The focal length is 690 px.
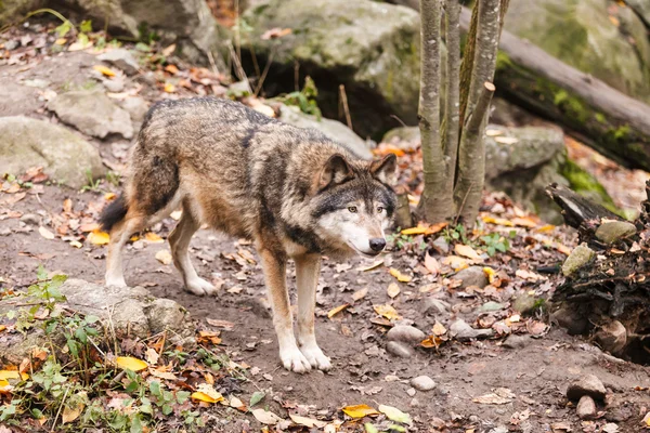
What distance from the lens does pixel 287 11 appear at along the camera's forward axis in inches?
466

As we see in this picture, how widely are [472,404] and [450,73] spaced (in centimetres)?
374

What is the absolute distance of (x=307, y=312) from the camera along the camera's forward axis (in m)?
5.86

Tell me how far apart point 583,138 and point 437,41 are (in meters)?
4.75

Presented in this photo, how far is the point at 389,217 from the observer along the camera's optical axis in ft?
18.1

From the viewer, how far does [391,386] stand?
5.54 m

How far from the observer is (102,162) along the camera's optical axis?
846 centimetres

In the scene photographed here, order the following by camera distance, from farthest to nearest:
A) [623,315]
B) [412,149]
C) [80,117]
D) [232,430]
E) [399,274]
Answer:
[412,149] → [80,117] → [399,274] → [623,315] → [232,430]

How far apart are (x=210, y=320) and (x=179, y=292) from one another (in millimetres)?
662

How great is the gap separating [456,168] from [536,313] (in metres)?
2.30

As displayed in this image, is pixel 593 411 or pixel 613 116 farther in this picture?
pixel 613 116

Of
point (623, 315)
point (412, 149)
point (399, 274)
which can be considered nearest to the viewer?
point (623, 315)

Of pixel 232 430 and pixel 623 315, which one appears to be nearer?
pixel 232 430

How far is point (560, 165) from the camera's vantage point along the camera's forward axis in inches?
409

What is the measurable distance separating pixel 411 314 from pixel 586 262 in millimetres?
1674

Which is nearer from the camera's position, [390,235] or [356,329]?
[356,329]

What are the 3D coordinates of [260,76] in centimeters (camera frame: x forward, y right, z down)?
(1162, -109, -238)

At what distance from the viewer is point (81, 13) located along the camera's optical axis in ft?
34.7

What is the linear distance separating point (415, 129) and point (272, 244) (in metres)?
5.91

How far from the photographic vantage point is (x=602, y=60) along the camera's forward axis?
14.4m

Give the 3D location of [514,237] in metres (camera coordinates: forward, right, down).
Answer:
(8.06, 2.22, 0.25)

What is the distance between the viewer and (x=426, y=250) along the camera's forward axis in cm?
754

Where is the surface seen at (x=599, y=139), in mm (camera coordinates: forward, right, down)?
(10406, 4167, -1175)
